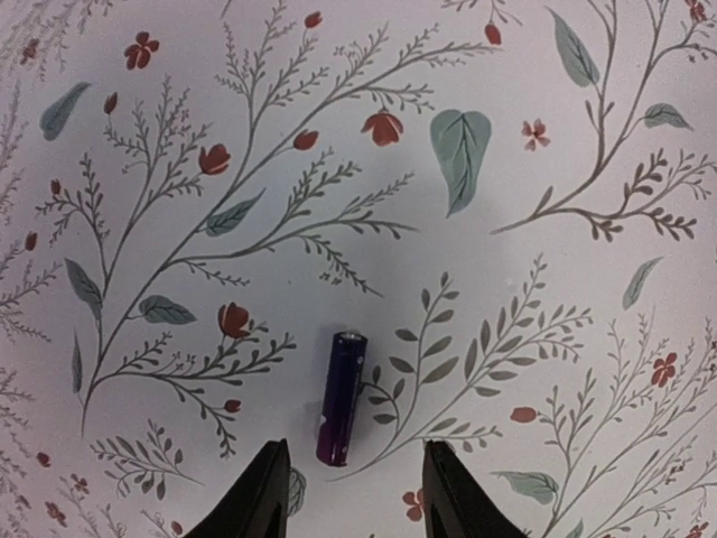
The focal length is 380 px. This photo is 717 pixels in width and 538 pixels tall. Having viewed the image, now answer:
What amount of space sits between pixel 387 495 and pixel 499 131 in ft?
0.425

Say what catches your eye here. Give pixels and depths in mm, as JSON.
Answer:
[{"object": "purple battery", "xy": [342, 397], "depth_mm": 109}]

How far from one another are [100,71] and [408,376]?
0.165 meters

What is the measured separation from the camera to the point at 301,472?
0.397 ft

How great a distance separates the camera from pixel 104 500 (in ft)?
0.426

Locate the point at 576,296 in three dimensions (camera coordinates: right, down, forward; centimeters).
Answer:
(7.3, 1.1, 11.1)

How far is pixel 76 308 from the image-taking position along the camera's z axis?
124 mm

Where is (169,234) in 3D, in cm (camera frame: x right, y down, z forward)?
(-6.3, -1.0, 11.9)

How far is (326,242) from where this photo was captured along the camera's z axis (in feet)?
0.380

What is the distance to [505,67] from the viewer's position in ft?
0.357

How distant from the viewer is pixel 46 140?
12.1cm

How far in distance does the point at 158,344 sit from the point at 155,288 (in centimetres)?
2.0

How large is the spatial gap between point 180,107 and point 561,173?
130 mm

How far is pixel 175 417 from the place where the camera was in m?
0.123

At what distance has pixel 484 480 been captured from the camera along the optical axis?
0.117 m
